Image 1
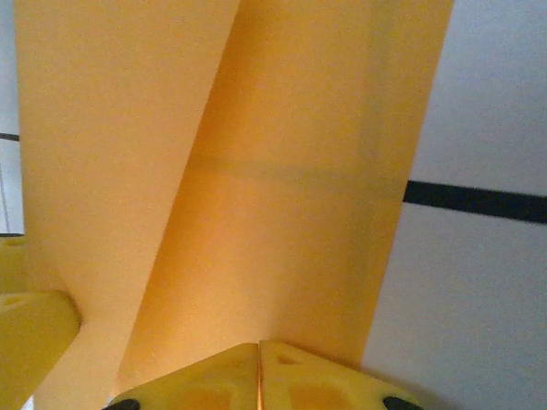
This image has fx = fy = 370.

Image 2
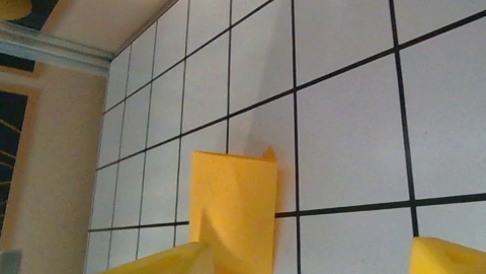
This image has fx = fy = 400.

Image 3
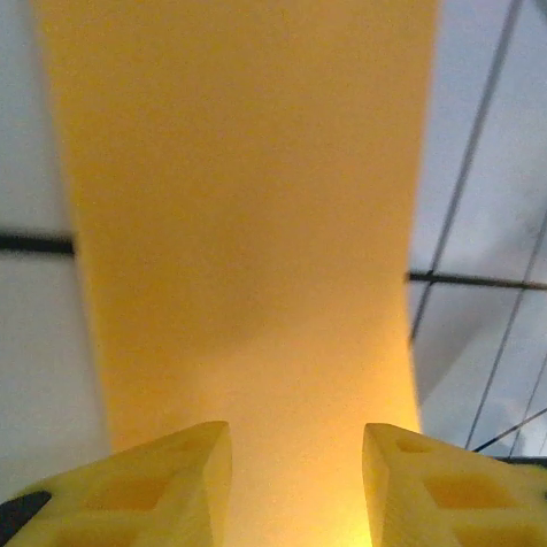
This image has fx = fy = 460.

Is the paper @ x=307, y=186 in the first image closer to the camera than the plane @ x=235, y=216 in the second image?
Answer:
yes
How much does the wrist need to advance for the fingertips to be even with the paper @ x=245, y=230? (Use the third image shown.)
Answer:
about 0.9 in
